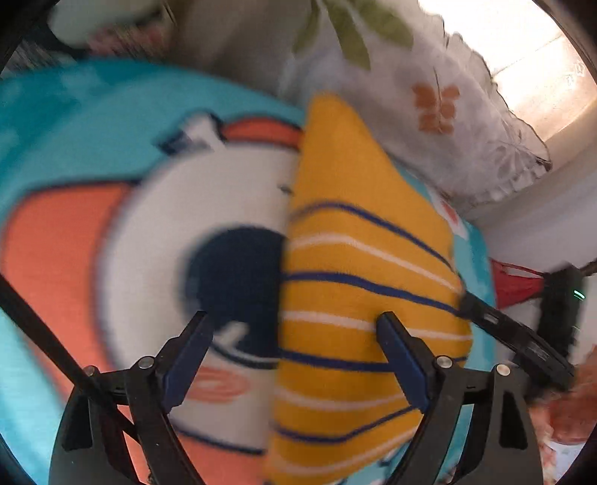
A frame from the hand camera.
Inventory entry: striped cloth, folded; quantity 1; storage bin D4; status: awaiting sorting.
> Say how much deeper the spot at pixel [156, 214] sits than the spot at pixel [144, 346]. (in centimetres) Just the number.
2.7
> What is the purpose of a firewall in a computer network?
A firewall monitors network traffic and blocks connections that its security rules do not permit.
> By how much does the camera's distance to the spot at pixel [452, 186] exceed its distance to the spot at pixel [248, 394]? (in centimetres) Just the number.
21.2
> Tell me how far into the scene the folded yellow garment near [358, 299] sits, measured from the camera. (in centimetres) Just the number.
11.1
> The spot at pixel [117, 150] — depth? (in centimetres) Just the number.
11.6
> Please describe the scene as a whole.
A folded yellow fabric item with dark blue and pale stripes lies on a turquoise cloth printed with a large orange and white cartoon character. Two dark gripper fingers extend into the lower part of the view. White fabric with a leaf design and a ruffled edge is visible towards the top right.
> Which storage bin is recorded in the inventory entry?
The recorded storage bin is D4.
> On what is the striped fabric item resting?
On a cartoon-print cloth.
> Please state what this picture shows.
The picture shows a folded yellow cloth with dark blue and white stripes lying on a colourful cartoon-print cloth, with two dark gripper fingers in the foreground.
